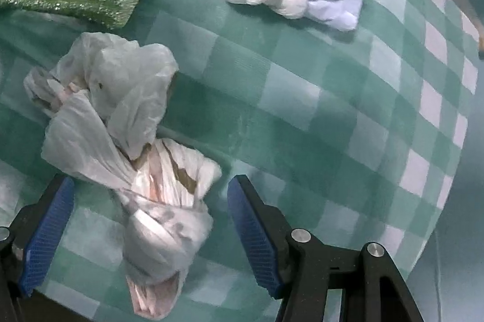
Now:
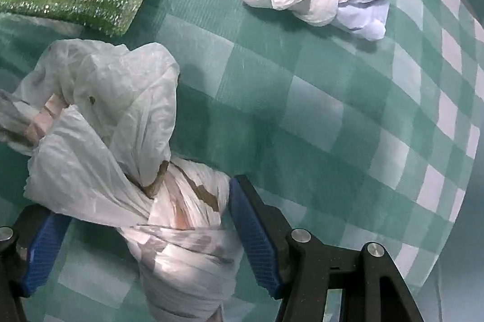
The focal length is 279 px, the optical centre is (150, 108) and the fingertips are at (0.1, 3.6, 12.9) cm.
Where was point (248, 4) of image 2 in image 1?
[229, 1]
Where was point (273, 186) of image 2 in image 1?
[253, 160]
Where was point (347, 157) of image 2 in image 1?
[325, 137]
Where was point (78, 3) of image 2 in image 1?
[84, 1]
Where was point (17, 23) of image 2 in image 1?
[32, 18]
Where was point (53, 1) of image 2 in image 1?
out of view
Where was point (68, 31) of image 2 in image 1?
[76, 25]
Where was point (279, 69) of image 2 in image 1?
[257, 57]
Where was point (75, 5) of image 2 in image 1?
[82, 3]
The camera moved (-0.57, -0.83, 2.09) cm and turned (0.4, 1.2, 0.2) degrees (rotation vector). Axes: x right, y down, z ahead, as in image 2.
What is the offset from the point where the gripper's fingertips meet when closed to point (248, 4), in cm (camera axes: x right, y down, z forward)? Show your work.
Match in image 1: (229, 1)
Lens distortion: too large to triangulate
Depth ~ 11.9 cm
Right of the camera ~ 4.6 cm
Down from the camera ~ -4.9 cm
Offset = (right, down, depth) - fingertips = (4.6, -4.9, 11.9) - (0.1, 3.6, 12.9) = (4.5, -8.5, -1.0) cm
If I closed now, would that point be between the fingertips? no
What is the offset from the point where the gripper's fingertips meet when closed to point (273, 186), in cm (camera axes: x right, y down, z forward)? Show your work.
Match in image 1: (253, 160)
Lens distortion: too large to triangulate
Depth ~ 11.4 cm
Right of the camera ~ 5.6 cm
Down from the camera ~ 3.5 cm
Offset = (right, down, depth) - fingertips = (5.6, 3.5, 11.4) - (0.1, 3.6, 12.9) = (5.5, -0.1, -1.5) cm
If I closed now, would that point be between the fingertips? no
